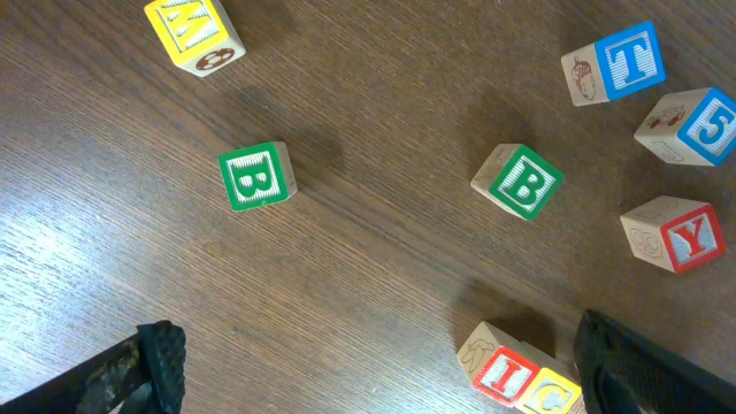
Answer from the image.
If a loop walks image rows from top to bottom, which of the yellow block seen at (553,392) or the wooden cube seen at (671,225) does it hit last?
the yellow block
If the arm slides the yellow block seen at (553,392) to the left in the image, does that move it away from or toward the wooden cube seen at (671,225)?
away from
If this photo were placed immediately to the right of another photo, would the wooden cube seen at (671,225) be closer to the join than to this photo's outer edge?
no
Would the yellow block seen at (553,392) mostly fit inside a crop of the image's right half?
yes
